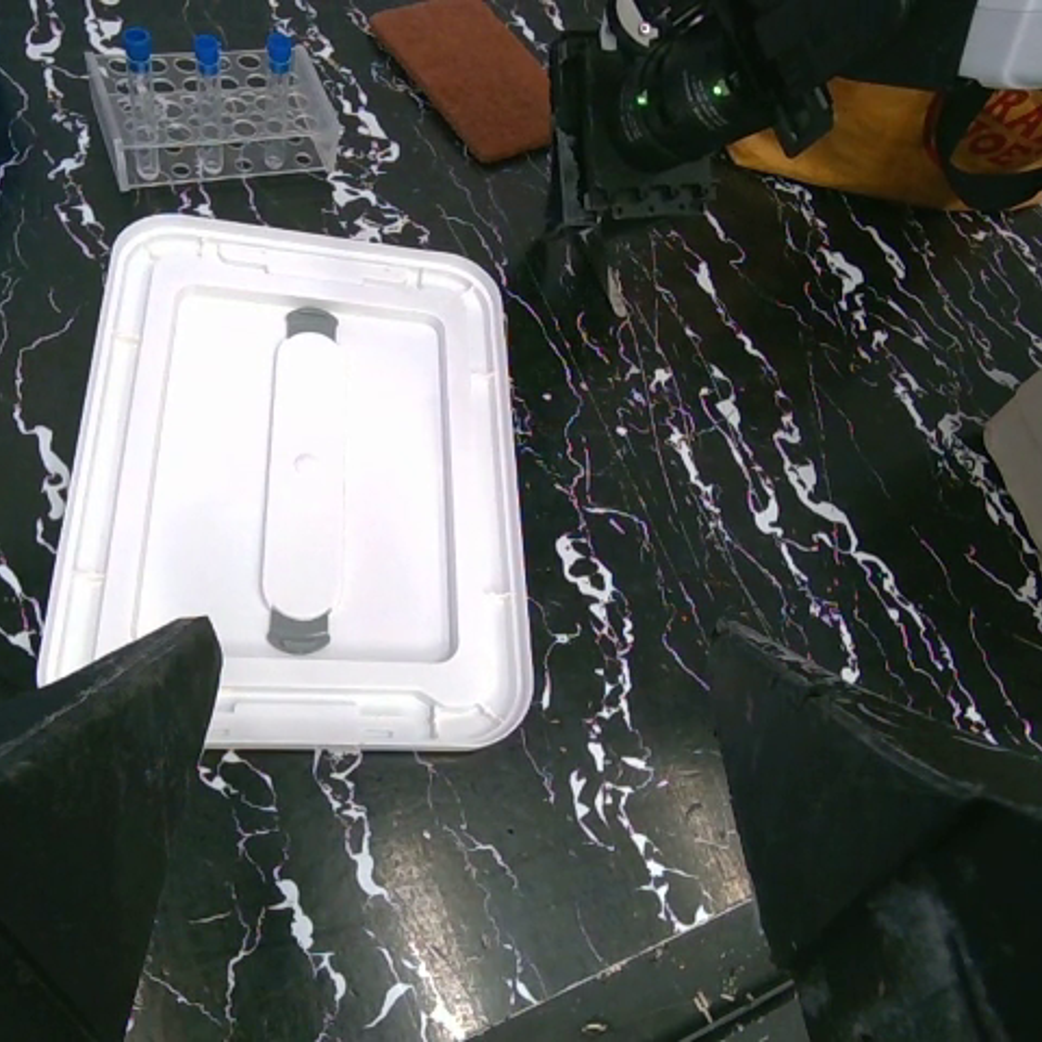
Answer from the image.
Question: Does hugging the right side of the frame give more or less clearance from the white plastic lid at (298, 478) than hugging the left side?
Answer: more

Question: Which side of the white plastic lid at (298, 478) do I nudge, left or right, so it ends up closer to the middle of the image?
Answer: left

